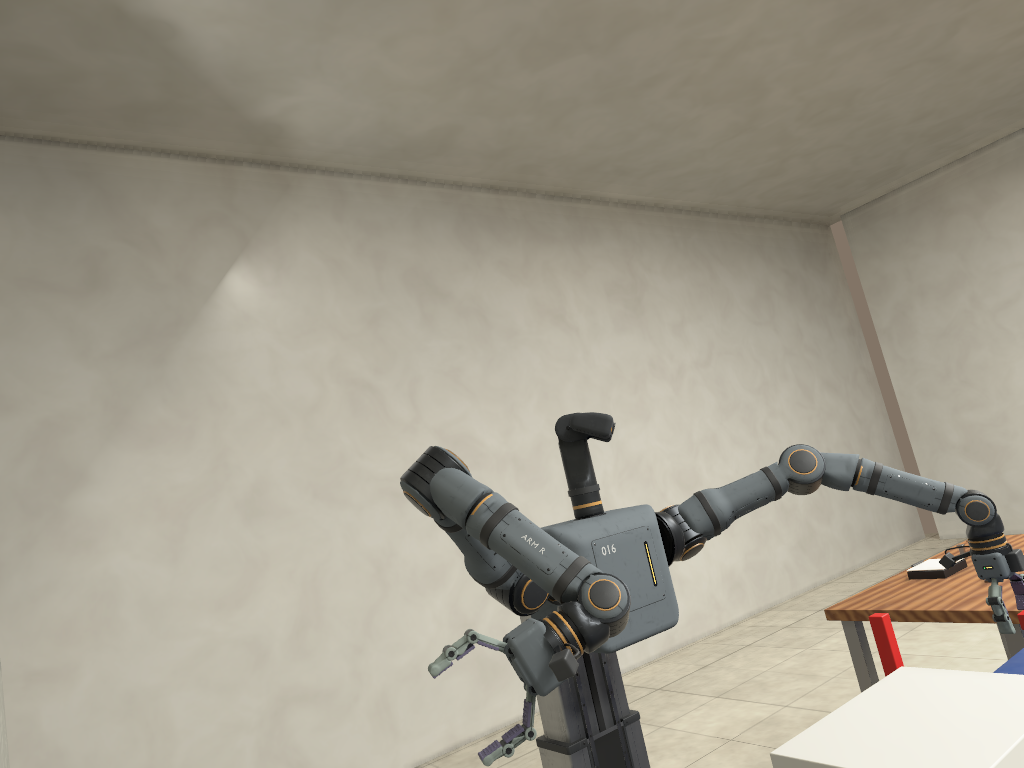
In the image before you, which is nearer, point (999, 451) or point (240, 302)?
point (240, 302)

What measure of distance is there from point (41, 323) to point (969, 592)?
441.9 centimetres

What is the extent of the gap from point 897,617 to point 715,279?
17.102 ft

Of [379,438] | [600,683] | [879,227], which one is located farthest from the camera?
[879,227]

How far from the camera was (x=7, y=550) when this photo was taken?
3.375 meters

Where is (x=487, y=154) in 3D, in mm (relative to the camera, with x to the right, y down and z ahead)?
(-183, -1715, 5177)

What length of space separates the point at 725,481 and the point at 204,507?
4.504m

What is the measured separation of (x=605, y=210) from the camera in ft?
21.249

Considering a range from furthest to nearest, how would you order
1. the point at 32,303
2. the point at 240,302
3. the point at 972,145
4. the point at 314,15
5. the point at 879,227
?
the point at 879,227 > the point at 972,145 > the point at 240,302 > the point at 32,303 > the point at 314,15

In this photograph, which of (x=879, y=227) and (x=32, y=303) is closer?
(x=32, y=303)

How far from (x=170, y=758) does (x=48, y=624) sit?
0.912 meters

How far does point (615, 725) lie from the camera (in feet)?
4.718

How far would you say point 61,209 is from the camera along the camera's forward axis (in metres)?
3.896

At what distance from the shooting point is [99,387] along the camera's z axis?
3.775 m

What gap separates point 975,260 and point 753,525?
3.842 metres

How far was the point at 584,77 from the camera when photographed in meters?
4.467

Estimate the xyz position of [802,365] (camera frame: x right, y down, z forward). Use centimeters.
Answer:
(320.8, -20.4, 764.8)

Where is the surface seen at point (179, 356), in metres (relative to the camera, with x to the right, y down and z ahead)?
(-1.942, -0.161, 4.046)

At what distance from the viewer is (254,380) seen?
167.43 inches

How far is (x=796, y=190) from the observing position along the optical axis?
23.992ft

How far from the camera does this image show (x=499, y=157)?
5261 mm

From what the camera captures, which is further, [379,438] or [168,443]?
[379,438]

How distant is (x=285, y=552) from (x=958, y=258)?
741.9cm
